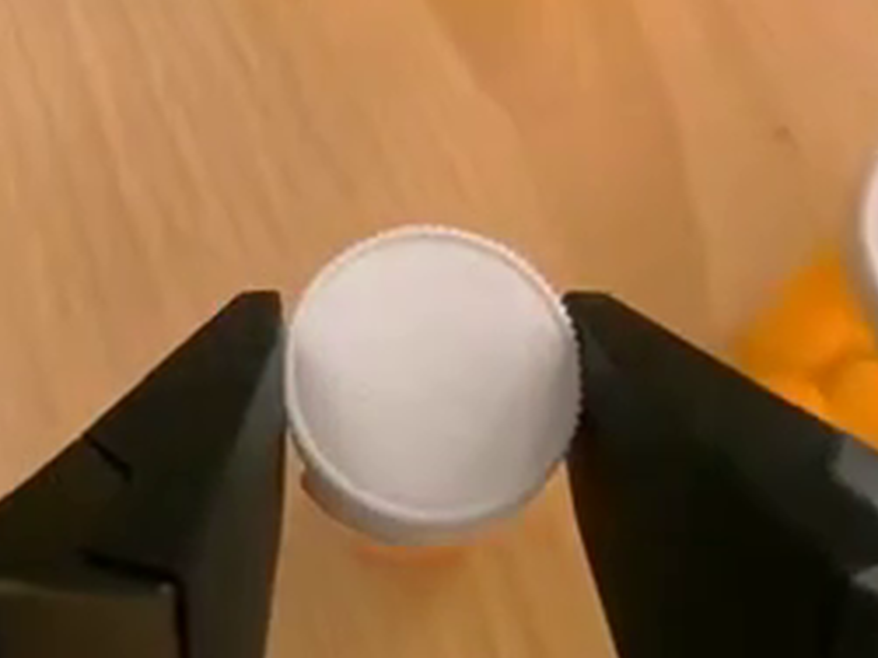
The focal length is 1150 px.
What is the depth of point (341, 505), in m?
0.096
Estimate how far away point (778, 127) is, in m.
0.168
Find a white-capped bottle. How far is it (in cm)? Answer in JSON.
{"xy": [432, 456], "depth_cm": 9.5}
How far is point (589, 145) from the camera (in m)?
0.170
